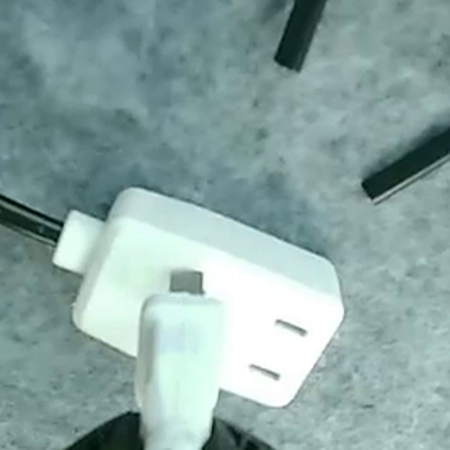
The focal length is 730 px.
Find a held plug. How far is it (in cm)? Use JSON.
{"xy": [178, 372], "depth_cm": 11.4}
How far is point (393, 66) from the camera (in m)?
0.134
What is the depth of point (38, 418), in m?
0.177
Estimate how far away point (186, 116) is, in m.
0.138
